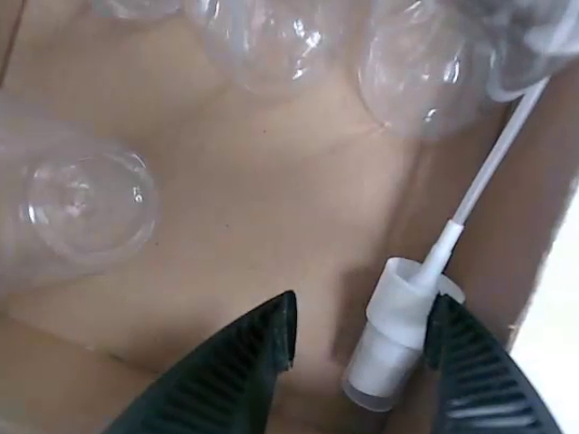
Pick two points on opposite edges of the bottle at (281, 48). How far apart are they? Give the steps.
Physical size ≈ 4.5 cm
Endpoints: (204, 48), (335, 48)
Apparent size = 335 − 204 = 131 px
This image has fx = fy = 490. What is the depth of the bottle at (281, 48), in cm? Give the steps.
Depth = focal length × physical size / apparent size = 490 × 4.5 / 131 = 16.8 cm
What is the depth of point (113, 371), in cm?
17.0
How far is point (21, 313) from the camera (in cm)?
17.6
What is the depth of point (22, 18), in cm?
16.9
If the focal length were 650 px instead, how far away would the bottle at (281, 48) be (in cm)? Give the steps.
Depth = focal length × physical size / apparent size = 650 × 4.5 / 131 = 22.3 cm
